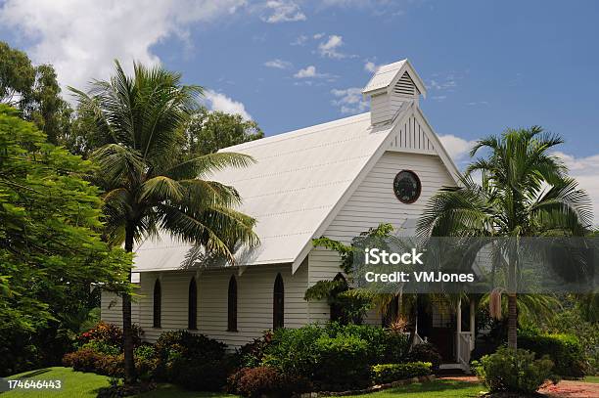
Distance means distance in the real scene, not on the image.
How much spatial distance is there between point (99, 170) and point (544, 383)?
1497 cm

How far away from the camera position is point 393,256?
91.0 ft

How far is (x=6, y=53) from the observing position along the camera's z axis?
5416cm

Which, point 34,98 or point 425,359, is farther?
point 34,98

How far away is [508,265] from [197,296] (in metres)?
14.4

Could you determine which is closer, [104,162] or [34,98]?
[104,162]

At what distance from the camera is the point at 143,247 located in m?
38.7

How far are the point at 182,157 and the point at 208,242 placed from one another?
15.5 metres

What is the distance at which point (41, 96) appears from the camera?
55719 mm

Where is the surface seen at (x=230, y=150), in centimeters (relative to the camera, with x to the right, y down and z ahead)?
(-323, -229, 4191)

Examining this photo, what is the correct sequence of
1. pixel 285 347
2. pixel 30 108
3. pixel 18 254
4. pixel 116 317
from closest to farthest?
1. pixel 18 254
2. pixel 285 347
3. pixel 116 317
4. pixel 30 108

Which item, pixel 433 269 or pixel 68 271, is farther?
pixel 433 269

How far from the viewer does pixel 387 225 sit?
94.4 ft

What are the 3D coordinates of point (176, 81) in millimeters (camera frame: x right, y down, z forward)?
(-4096, -3917, 29812)

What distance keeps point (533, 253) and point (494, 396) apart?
4.08 metres

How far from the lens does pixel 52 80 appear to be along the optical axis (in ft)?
186

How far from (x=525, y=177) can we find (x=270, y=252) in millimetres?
8878

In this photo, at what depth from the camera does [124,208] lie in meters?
28.9

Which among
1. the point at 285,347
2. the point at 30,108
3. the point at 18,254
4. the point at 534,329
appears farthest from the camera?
the point at 30,108

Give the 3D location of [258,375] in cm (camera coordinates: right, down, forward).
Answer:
(-116, 508, 2562)

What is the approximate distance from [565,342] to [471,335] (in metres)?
3.22

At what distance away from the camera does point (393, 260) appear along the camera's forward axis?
27.6 metres

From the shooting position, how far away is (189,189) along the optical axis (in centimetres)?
2880
